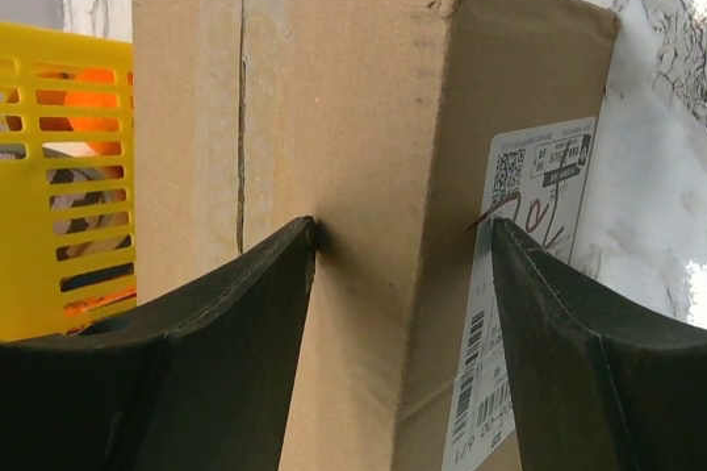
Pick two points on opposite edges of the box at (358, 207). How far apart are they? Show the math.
Real size ≈ 19.3 cm
Edges: (137, 207), (578, 207)
Size in the image = 578 - 137 = 441 px
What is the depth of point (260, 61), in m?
0.160
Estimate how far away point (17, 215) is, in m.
0.272
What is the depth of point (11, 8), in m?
0.531
